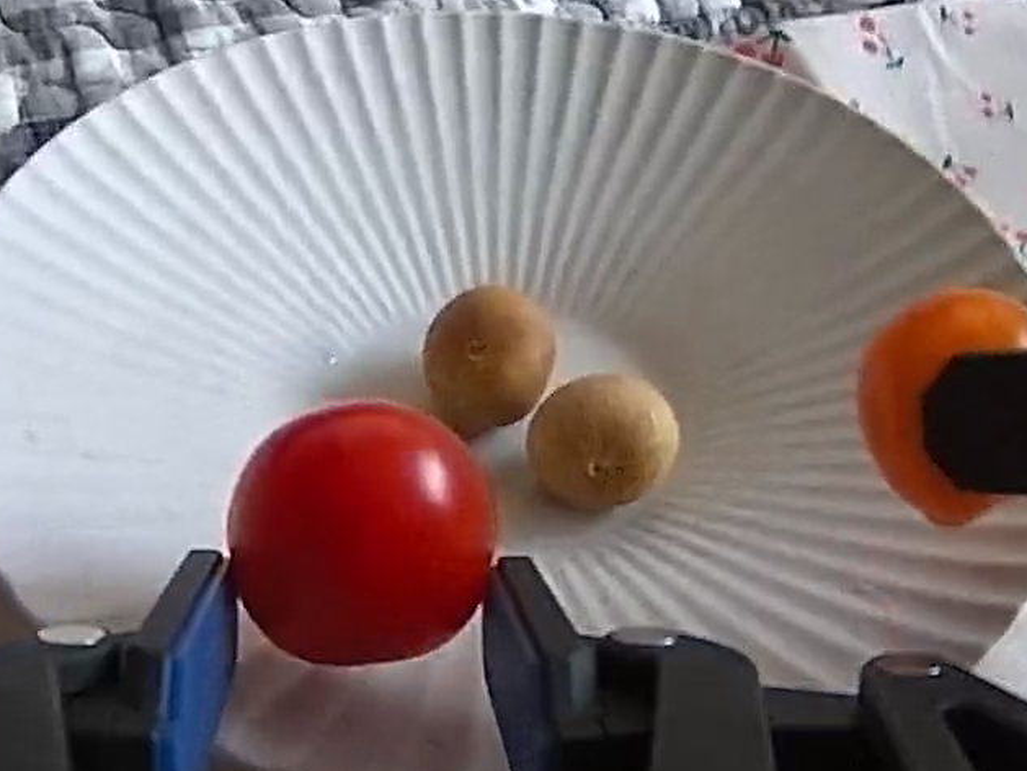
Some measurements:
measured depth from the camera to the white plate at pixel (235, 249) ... 264 millimeters
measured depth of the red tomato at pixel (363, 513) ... 139 millimeters
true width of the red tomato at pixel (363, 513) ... 32 millimeters
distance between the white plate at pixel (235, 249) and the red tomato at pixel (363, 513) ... 133 millimeters
